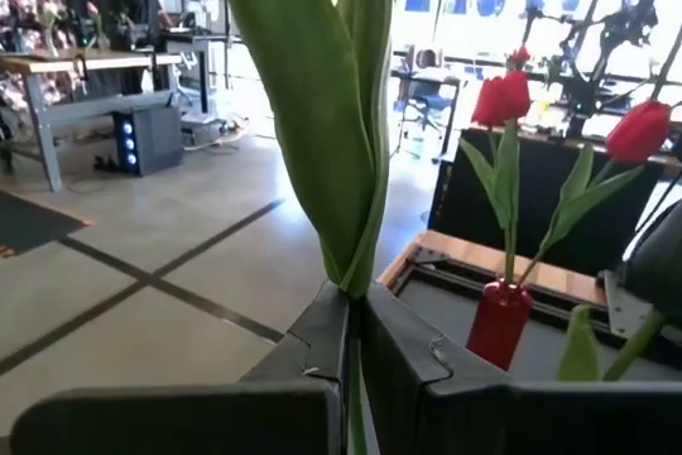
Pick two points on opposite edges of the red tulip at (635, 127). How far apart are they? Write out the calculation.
Physical span ≈ 3.4 cm
Opposite edges: (624, 116), (657, 149)
Span in the image = √((657 - 624)² + (149 - 116)²) = 47 px
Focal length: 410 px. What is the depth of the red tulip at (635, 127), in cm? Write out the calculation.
Distance = focal length × physical span / span in the image = 410 × 3.4 / 47 = 29.7 cm
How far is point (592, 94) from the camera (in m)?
1.98
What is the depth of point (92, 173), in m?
3.30
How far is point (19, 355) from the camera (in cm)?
156.9
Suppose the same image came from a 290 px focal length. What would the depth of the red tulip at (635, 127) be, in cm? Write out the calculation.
Distance = focal length × physical span / span in the image = 290 × 3.4 / 47 = 21.0 cm
